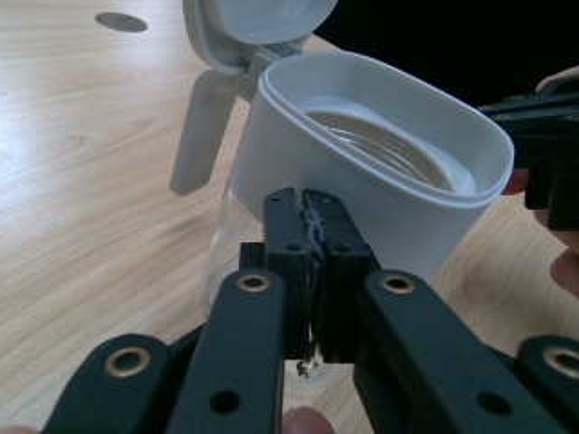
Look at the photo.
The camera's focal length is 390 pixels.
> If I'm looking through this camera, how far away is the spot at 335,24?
About 26 inches.
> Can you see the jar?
Yes.
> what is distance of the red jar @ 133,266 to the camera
There isn't a red jar in this view.
